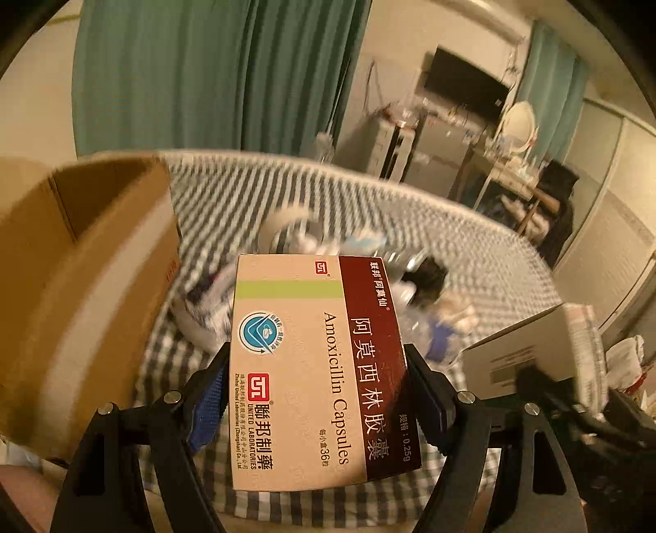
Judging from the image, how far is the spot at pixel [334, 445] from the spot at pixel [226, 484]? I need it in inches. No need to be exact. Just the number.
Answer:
6
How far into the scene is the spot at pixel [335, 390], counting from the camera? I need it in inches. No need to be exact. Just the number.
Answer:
3
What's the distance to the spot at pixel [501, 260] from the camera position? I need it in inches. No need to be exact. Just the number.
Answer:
18
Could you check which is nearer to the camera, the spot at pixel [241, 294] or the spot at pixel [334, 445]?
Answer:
spot at pixel [334, 445]
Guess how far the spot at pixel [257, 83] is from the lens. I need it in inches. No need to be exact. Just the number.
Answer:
61
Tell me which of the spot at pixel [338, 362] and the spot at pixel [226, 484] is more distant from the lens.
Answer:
spot at pixel [226, 484]
